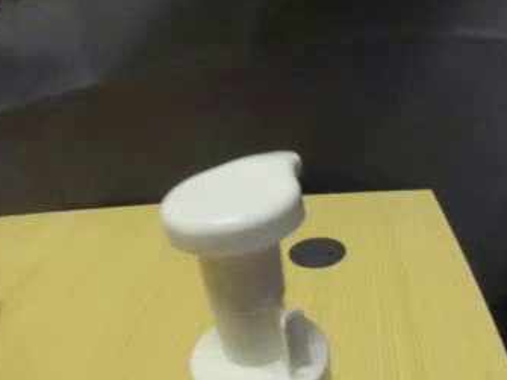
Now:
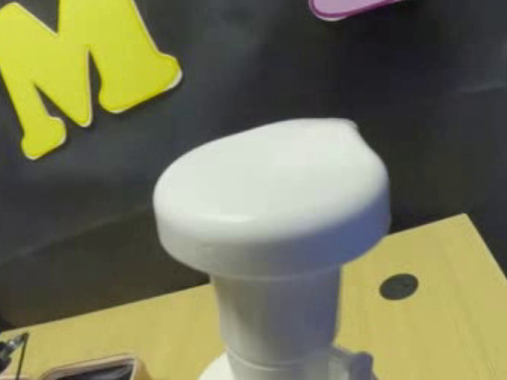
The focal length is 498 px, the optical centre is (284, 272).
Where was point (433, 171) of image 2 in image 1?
[406, 121]
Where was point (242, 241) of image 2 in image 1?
moved
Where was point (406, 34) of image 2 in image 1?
out of view
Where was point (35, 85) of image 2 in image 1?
out of view
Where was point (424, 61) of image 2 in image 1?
out of view
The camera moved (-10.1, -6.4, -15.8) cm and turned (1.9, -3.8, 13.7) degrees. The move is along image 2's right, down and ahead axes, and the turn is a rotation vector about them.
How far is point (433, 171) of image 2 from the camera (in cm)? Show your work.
In image 1: (406, 121)
Lens distortion: too large to triangulate
Estimated depth: about 74.3 cm
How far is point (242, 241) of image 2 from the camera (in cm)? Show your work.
In image 1: it moved, so can't triangulate
Estimated depth: about 6.4 cm
